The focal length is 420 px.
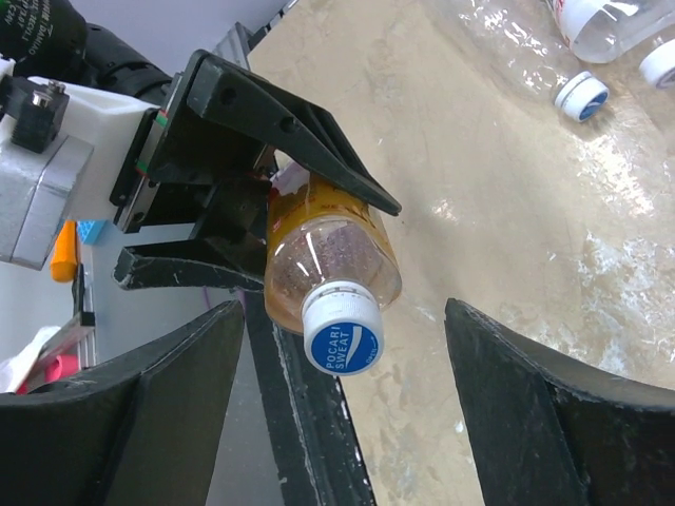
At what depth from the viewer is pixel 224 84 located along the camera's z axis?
164 millimetres

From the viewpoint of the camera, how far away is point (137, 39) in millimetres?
626

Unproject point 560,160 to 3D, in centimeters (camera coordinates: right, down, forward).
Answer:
(17.6, -8.1, 33.7)

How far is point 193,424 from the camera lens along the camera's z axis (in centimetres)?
10.3

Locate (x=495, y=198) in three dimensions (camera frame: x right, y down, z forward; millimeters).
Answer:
(132, -54, 365)

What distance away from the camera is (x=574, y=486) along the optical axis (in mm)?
68

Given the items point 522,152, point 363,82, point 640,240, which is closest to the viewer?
point 640,240

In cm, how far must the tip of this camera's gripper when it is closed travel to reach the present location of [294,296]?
3.9

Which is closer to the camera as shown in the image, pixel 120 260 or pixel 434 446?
pixel 120 260

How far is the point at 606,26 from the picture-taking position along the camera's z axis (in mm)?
288

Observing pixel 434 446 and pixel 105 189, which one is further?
pixel 434 446

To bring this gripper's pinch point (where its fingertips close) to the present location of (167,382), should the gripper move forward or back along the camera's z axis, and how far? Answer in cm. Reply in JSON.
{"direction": "back", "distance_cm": 6.1}

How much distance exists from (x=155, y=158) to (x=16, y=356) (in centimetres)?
94.6

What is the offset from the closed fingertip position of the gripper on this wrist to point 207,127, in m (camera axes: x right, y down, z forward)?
(-0.062, -0.079, 0.041)

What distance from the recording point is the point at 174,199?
222 millimetres

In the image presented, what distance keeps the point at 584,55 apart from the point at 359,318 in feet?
0.99

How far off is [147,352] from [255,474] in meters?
0.45

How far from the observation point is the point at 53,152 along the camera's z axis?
0.455 ft

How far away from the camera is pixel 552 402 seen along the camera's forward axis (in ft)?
0.23

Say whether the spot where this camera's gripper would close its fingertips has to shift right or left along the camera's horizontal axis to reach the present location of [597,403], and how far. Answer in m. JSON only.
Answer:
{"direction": "right", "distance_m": 0.037}

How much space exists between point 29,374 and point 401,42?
93.4cm

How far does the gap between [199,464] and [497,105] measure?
0.38 m

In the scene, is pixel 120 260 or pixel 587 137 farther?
pixel 587 137

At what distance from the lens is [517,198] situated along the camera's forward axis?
0.35m

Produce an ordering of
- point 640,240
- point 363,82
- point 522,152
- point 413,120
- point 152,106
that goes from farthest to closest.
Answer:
point 363,82, point 413,120, point 522,152, point 640,240, point 152,106

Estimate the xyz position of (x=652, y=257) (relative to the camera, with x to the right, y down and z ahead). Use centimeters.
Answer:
(21.7, -0.1, 29.0)

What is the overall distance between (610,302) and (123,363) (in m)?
0.32
